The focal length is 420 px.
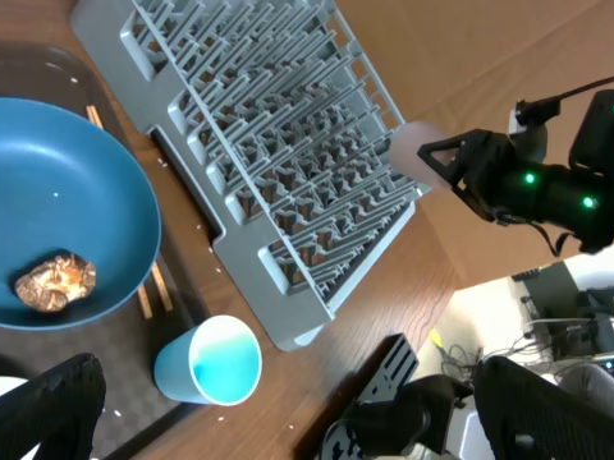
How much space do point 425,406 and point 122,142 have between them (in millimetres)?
453

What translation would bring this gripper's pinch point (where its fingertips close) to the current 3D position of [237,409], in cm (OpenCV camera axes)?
(-7.2, 16.0, 35.0)

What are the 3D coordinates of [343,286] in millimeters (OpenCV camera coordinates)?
(51, 81, 599)

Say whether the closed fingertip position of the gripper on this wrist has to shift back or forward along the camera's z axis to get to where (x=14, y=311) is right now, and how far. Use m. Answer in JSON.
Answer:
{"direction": "forward", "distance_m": 0.226}

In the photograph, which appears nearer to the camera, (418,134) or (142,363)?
(142,363)

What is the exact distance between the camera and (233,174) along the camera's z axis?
18.03 inches

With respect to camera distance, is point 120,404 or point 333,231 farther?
point 333,231

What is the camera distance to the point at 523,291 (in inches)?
136.90

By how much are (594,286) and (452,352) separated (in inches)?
53.54

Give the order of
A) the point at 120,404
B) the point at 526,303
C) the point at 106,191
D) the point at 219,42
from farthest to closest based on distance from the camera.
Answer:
1. the point at 526,303
2. the point at 219,42
3. the point at 106,191
4. the point at 120,404

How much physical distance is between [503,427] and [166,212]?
441 mm

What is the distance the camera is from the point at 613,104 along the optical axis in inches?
14.08

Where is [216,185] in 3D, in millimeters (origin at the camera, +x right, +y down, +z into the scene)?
(-102, -50, 465)

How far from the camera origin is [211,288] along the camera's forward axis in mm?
481

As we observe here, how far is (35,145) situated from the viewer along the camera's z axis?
0.373m

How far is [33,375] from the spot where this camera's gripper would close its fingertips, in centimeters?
32.5

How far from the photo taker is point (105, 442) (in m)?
0.343

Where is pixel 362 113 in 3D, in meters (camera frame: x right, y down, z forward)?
(0.108, -0.230, 0.819)

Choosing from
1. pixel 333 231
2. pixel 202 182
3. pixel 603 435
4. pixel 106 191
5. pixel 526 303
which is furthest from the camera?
pixel 526 303

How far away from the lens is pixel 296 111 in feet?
2.216

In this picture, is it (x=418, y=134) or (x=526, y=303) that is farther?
(x=526, y=303)

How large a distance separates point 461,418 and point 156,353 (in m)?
0.326

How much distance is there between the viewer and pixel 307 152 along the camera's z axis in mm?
686

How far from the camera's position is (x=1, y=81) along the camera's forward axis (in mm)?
389

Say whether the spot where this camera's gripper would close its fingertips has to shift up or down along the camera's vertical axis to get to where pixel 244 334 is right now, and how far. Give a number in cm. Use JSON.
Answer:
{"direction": "down", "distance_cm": 6.4}

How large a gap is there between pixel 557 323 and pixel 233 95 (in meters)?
3.272

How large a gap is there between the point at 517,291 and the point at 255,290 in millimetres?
3554
